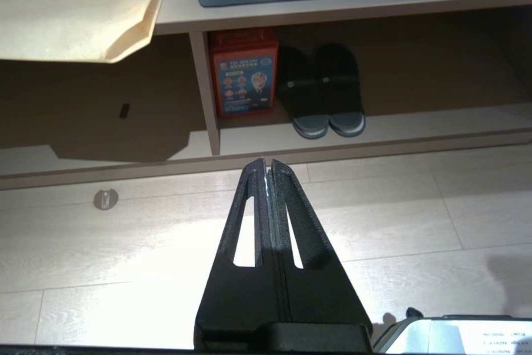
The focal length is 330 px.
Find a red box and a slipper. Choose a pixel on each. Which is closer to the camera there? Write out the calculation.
Red box: at (243, 50), depth ≈ 63.1 cm
Slipper: at (298, 88), depth ≈ 78.2 cm
Depths: 63.1 < 78.2
Closer: red box
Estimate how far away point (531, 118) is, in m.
0.78
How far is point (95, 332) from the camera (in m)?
0.66
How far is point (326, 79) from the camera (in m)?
0.80
